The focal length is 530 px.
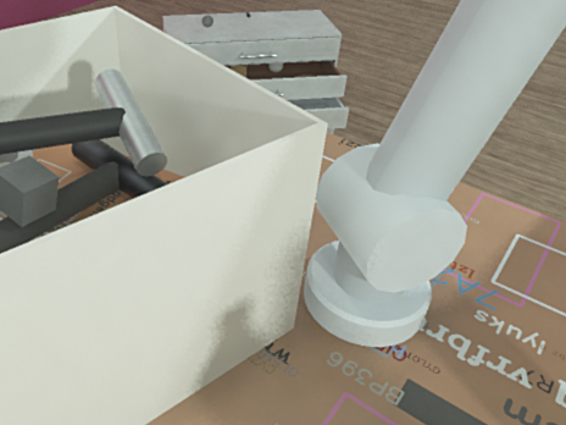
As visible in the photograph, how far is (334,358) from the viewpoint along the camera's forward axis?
0.490 m

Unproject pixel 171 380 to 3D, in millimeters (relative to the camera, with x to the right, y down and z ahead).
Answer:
(-87, 131, 409)

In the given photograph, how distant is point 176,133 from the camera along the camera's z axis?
0.529 meters

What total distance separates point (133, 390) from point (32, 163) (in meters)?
0.184

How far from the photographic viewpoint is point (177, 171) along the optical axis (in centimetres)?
55.9

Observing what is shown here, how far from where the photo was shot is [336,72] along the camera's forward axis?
6.073 feet

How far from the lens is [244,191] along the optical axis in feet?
1.142

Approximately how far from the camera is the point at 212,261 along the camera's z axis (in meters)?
0.365

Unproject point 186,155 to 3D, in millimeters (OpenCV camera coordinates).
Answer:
(-99, -58, 531)

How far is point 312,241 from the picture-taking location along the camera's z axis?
610 millimetres

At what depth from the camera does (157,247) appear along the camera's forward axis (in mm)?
317
